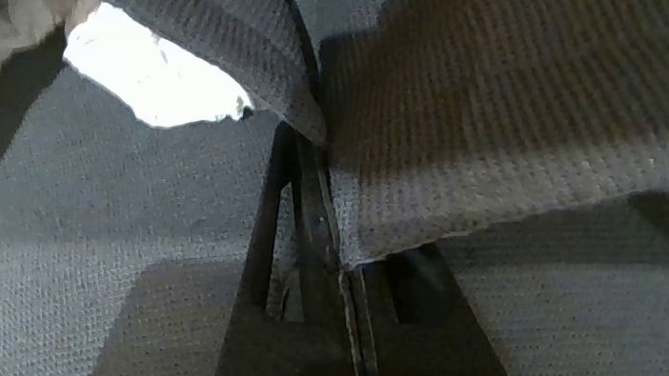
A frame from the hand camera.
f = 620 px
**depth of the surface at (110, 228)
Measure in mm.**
121 millimeters

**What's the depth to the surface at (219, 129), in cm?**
13.2 centimeters

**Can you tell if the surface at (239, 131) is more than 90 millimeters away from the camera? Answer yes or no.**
Yes

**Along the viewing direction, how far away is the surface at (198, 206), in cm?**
12.3 centimeters

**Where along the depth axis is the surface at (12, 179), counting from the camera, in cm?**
13.1 centimeters

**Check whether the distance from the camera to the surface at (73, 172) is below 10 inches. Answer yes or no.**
Yes

